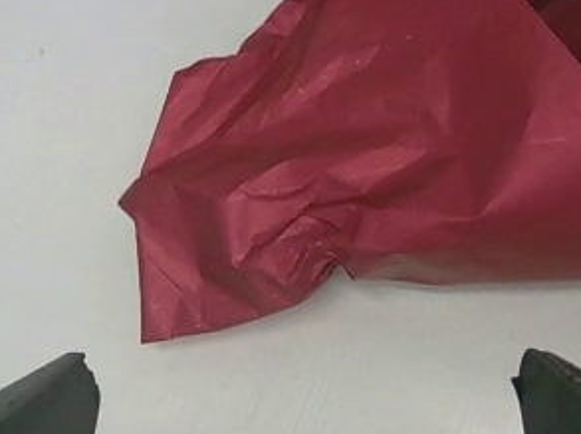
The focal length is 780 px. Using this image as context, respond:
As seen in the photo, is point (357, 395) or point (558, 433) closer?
point (558, 433)

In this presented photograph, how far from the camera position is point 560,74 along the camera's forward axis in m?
0.374

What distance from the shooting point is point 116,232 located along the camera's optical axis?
1.827 ft

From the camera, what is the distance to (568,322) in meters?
0.438

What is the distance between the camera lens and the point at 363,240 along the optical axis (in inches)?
16.25

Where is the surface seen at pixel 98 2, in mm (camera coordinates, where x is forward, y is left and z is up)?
(648, 156, 173)

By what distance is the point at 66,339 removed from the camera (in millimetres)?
537

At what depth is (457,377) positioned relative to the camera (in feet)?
1.459

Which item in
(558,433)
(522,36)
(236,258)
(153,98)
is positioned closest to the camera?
(558,433)

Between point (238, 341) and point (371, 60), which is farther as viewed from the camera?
point (238, 341)

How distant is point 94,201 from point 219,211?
0.530 feet

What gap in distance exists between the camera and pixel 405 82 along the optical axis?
420 millimetres

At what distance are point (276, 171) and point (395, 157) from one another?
0.224ft

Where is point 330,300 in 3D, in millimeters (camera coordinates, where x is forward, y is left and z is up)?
(486, -25, -53)

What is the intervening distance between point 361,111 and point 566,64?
110 mm

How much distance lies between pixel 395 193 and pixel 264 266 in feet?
0.283

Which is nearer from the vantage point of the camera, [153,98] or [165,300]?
[165,300]

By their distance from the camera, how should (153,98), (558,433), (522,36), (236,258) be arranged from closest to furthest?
(558,433), (522,36), (236,258), (153,98)

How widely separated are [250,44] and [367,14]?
0.243 feet

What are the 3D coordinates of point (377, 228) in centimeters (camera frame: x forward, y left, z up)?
(40.9, -4.6, -0.7)

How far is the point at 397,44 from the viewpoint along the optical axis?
0.422 meters

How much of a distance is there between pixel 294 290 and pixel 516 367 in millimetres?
136

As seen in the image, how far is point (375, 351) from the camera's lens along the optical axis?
464mm
